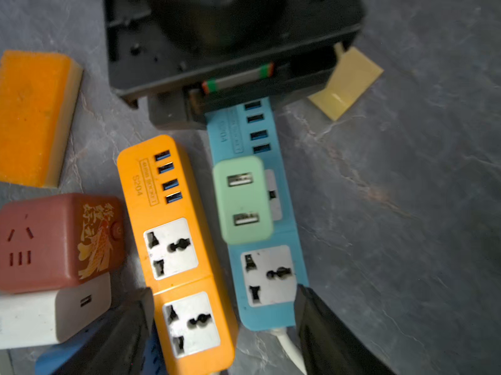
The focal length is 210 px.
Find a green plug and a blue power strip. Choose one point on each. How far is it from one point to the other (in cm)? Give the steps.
Green plug: at (240, 180), depth ≈ 10.1 cm
Blue power strip: at (242, 130), depth ≈ 14.6 cm
Offset in the image plane ≈ 3.3 cm
Depth offset = 14.6 - 10.1 = 4.5 cm
Total distance = √(offset in the image plane² + depth offset²) = √(3.3² + 4.5²) = 5.6 cm
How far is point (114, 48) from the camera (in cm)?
8.6
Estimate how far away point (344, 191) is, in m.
0.167
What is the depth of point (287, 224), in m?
0.138
